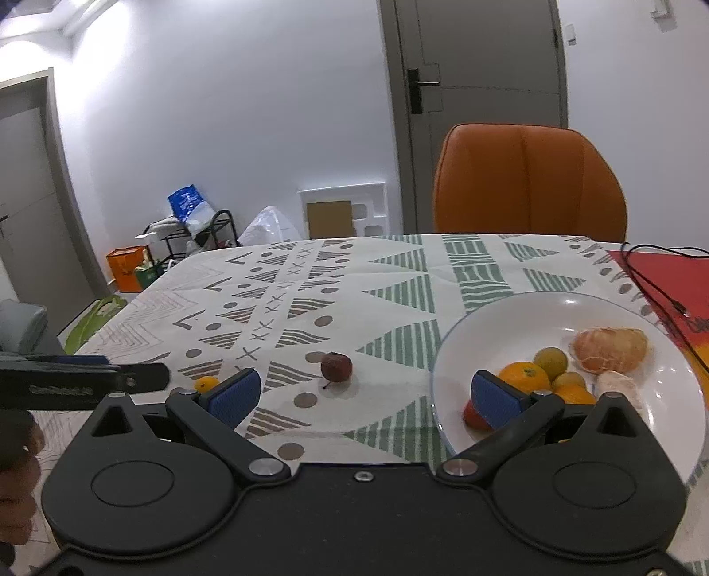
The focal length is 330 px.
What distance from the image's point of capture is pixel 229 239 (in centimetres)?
189.7

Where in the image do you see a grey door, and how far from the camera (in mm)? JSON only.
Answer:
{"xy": [479, 89], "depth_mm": 1299}

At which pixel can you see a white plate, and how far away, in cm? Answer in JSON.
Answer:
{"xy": [532, 310], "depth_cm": 25.2}

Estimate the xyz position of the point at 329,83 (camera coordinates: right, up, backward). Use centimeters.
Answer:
(-17.0, 103.4, -140.3)

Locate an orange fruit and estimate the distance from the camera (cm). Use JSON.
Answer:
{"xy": [523, 377], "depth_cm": 18.6}

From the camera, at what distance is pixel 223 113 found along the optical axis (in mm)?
1537

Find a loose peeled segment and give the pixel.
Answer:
(618, 386)

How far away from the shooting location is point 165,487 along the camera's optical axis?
0.143 ft

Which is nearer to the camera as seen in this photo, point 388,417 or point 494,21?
point 388,417

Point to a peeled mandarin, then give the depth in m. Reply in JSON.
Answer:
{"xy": [609, 349], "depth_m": 0.199}

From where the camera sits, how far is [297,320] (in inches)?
12.93

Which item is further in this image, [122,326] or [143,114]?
[143,114]

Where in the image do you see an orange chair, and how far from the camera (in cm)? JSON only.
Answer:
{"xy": [530, 182], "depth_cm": 66.3}

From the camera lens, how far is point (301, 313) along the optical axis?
33.4 cm

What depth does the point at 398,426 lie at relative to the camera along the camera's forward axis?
211 millimetres

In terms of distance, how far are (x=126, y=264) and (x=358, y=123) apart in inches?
75.13

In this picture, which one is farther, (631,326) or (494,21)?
(494,21)

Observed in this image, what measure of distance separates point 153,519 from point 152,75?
2.347 meters

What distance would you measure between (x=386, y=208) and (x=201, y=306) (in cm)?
140.7

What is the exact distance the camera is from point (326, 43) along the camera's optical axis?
1.290 meters

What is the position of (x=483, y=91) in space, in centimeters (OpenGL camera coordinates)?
(57.0, 96.4, -129.8)

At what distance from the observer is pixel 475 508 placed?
0.146 ft

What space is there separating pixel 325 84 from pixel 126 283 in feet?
6.712
